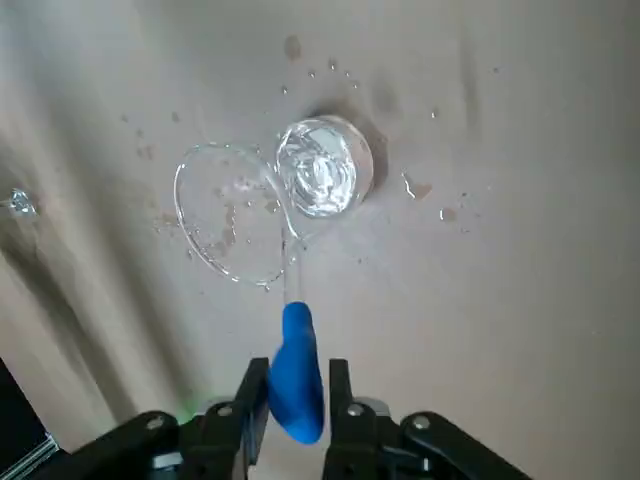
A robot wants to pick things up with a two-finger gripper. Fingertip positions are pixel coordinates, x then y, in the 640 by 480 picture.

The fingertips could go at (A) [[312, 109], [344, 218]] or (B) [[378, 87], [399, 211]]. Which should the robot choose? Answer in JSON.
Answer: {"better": "A", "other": "misses"}

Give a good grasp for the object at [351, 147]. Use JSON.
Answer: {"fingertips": [[296, 114], [345, 216]]}

